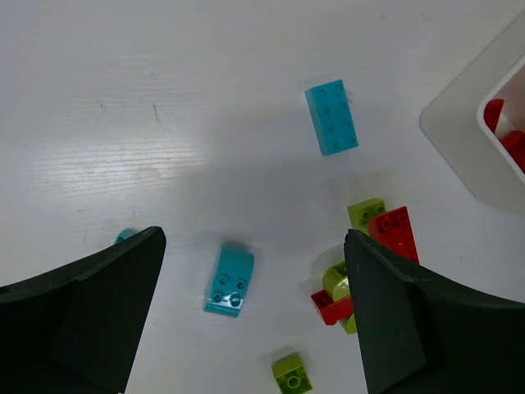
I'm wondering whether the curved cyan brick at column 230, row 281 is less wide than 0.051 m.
Yes
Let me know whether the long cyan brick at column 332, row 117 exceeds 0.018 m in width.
Yes
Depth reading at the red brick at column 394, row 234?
0.277 m
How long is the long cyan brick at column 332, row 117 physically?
0.063 m
